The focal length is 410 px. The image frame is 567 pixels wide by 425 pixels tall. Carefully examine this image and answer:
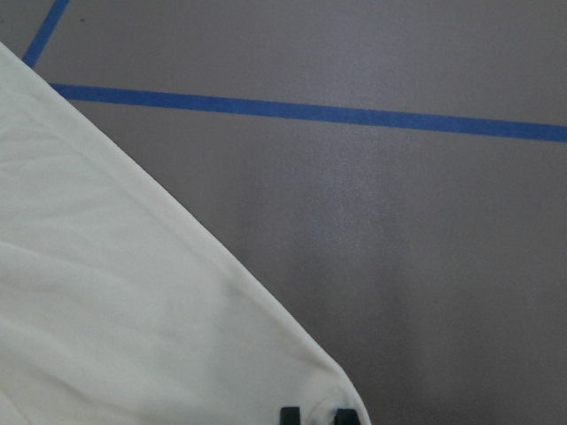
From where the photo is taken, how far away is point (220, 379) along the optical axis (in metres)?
0.17

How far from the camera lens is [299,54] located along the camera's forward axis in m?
0.24

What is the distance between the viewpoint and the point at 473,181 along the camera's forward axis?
0.20m

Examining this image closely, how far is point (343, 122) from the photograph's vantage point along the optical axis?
0.22 meters

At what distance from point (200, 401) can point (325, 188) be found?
0.362 feet

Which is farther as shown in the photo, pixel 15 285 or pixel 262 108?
pixel 262 108

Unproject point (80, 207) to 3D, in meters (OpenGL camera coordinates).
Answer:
(-0.102, 0.002, -0.204)

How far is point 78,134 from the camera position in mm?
222

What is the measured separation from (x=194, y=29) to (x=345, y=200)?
0.485 feet

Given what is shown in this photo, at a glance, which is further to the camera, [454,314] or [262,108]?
[262,108]

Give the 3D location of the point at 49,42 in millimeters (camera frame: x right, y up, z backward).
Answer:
(-147, 105, -255)

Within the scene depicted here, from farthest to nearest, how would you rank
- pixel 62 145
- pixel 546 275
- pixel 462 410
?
pixel 62 145 > pixel 546 275 > pixel 462 410

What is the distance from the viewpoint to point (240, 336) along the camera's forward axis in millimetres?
174

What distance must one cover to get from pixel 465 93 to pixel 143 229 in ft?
0.60

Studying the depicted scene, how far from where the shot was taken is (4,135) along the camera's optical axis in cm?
22.4

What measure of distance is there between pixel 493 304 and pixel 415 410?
0.186 ft

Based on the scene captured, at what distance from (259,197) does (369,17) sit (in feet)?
0.46

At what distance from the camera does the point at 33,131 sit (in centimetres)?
22.4

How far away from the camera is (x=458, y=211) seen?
19.5cm

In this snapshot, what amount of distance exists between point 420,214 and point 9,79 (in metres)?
0.24

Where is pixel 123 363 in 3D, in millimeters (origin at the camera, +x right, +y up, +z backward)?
(-67, -64, -171)

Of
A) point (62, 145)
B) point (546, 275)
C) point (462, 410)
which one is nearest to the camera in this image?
point (462, 410)
